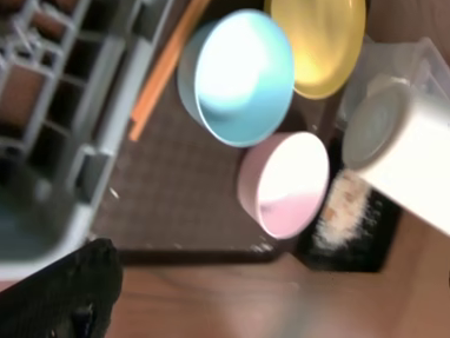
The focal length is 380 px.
The along-axis distance from the fingertips to the light blue bowl at x=235, y=77 works out to 0.30 metres.
Relative to the jaws, the side-to-side position of the yellow plate at x=316, y=7 is 0.04 metres to the right.
To bring the tool in line with the light blue bowl at x=235, y=77, nudge it left.
